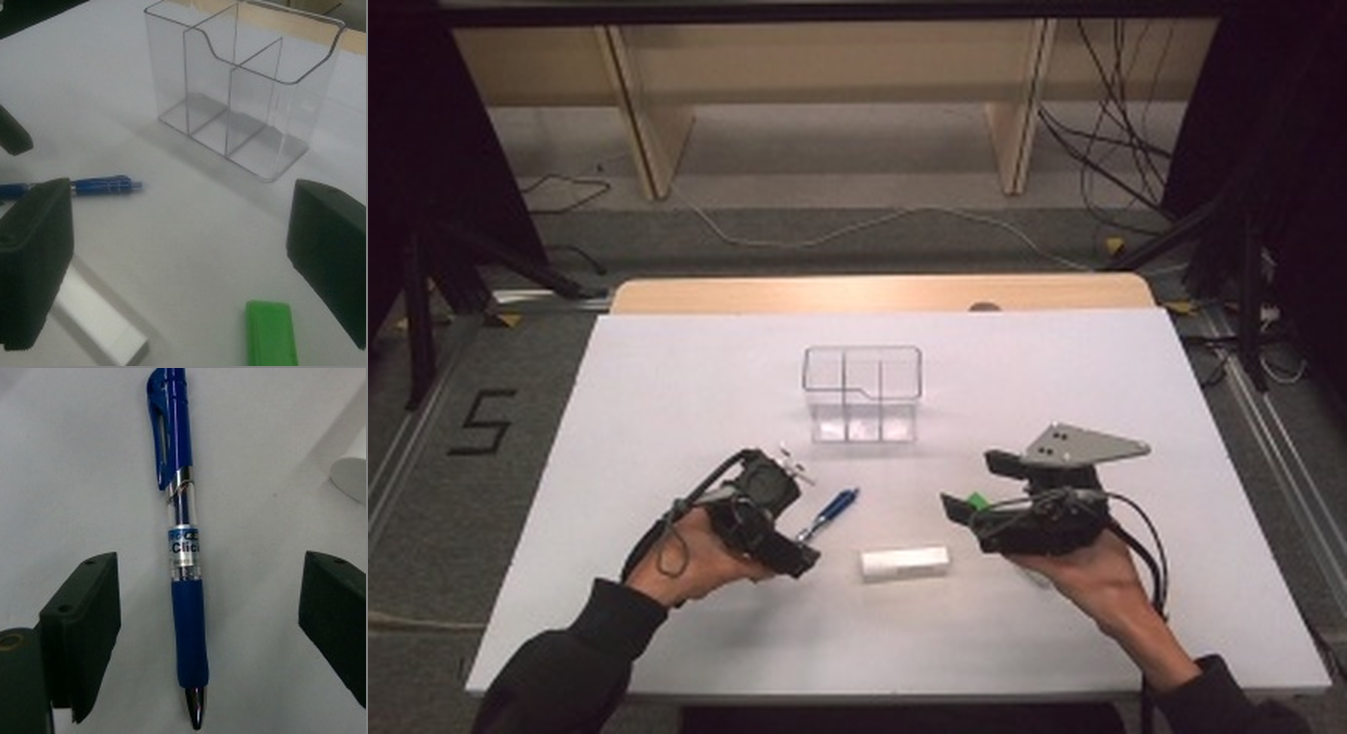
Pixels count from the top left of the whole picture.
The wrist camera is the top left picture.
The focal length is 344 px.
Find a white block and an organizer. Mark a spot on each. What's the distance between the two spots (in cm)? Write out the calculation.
White block: at (103, 322), depth ≈ 18.1 cm
Organizer: at (245, 83), depth ≈ 21.8 cm
Offset in the image plane ≈ 16.2 cm
Depth offset = 21.8 − 18.1 = 3.7 cm
Distance = √(offset in the image plane² + depth offset²) = √(16.2² + 3.7²) = 16.6 cm
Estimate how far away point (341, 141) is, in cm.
28.2
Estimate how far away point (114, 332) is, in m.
0.18
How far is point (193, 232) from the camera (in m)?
0.24
